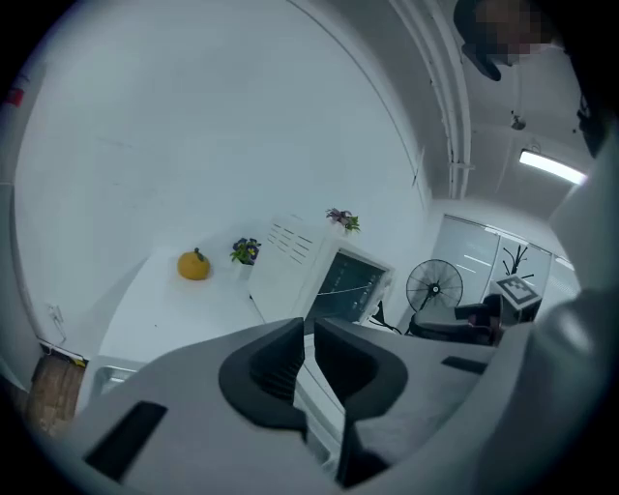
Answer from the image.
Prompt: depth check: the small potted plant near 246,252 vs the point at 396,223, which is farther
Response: The point at 396,223 sits farther back.

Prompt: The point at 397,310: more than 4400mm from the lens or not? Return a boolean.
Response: False

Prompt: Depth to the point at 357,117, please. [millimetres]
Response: It's 661mm away.

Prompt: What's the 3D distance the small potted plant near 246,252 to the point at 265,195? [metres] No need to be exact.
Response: It comes to 0.23m.

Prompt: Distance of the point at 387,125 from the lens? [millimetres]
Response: That's 843mm.

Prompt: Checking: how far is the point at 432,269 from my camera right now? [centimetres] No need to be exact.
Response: That's 184cm.

